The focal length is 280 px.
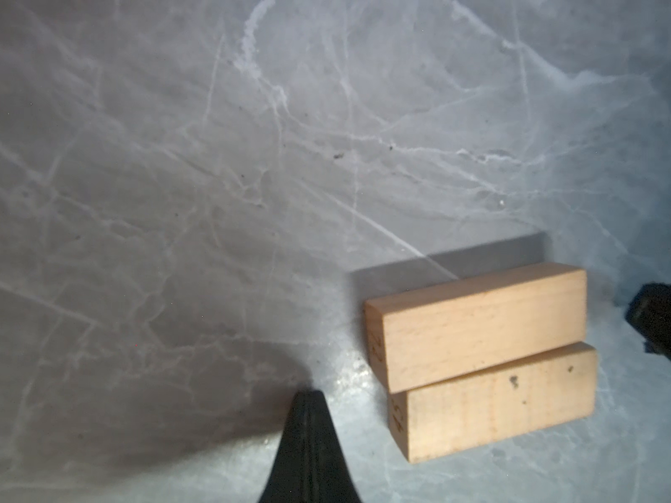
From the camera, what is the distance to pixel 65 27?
65 mm

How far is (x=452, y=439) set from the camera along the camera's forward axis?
0.100 meters

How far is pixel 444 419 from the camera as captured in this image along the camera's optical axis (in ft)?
0.320

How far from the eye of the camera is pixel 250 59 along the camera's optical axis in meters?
0.079

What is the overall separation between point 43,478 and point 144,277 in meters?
0.066

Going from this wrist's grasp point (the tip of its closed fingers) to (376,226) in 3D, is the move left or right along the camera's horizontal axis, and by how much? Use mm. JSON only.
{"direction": "right", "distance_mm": 23}

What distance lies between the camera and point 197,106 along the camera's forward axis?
0.251ft

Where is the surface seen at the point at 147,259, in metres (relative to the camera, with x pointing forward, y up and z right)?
(0.078, -0.002, -0.056)

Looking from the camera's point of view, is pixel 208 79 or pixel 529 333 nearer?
pixel 208 79

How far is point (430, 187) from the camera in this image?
0.100 m

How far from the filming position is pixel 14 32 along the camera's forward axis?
2.46 inches

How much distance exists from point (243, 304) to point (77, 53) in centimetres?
7.8

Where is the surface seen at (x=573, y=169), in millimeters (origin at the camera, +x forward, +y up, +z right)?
(116, 29, 89)

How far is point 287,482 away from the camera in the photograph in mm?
61

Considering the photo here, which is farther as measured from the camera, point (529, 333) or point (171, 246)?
point (529, 333)

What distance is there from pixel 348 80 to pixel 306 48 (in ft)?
0.050

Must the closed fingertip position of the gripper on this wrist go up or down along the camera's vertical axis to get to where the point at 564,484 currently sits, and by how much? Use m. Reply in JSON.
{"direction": "down", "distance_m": 0.049}

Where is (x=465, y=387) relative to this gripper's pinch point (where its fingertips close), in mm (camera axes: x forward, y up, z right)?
(4, 7, 52)

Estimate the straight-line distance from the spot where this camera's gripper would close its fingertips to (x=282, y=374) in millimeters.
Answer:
13

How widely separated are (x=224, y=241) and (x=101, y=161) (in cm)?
3.9

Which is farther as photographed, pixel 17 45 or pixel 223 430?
pixel 223 430

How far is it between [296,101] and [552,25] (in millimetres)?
95

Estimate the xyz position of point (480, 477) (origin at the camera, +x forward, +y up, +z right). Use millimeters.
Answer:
(126, -88, 60)

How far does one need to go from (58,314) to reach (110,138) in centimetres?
4.9

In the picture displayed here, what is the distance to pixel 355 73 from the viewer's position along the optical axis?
8.8cm
